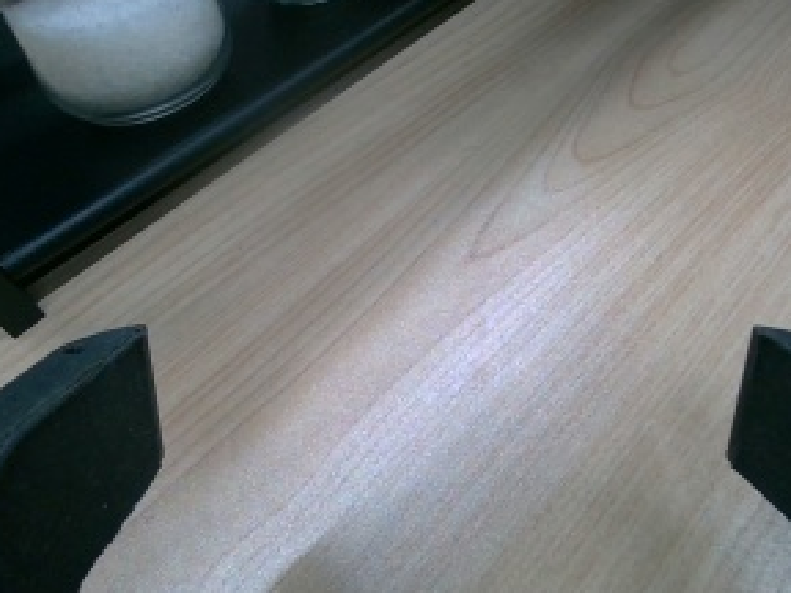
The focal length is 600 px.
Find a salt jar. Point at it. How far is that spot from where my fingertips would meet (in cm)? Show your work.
Where the fingertips would meet: pixel (433, 353), depth ≈ 11.4 cm
Salt jar: pixel (124, 42), depth ≈ 17.6 cm
Forward = object depth − fingertip depth = 17.6 − 11.4 = 6.2 cm
Right of the fingertips ≈ -8.6 cm
Down from the fingertips ≈ -8.8 cm
Straight-line distance = √(forward² + right² + down²) = √(6.2² + (-8.6)² + (-8.8)²) = 13.8 cm
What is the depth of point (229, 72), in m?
0.211
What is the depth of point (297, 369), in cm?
14.1
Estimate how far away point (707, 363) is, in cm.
12.3
